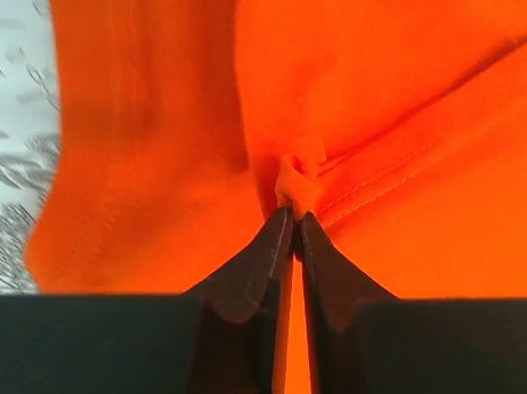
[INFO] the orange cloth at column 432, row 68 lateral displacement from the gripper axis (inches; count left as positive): -2.4
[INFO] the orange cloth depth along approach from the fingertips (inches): 3.1
